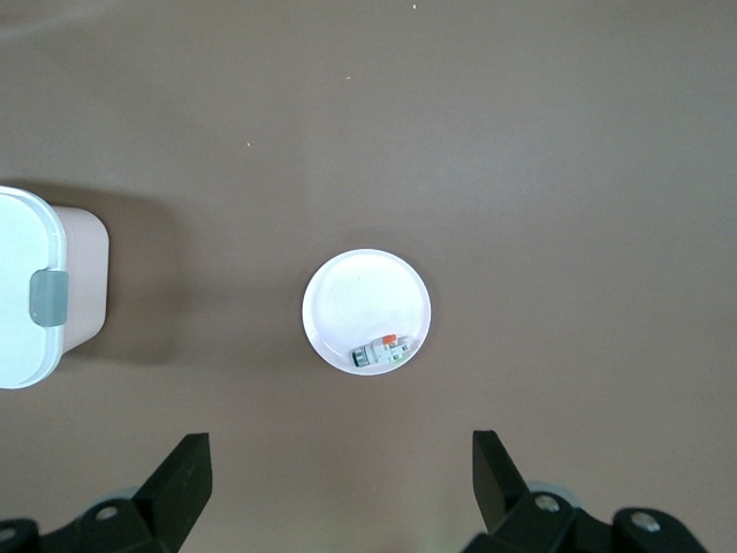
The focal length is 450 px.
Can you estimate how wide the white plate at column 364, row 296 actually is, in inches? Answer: 7.2 inches.
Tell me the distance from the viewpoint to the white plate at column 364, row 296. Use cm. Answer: 65.2 centimeters.
